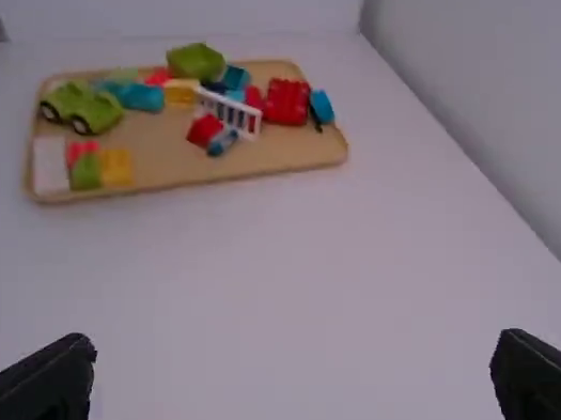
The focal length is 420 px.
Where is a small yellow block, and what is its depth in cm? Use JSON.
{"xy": [114, 159], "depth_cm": 46.8}
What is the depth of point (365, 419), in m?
0.318
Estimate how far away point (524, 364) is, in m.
0.082
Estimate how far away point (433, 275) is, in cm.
42.3
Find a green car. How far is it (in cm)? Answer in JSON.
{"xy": [93, 111], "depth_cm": 52.3}
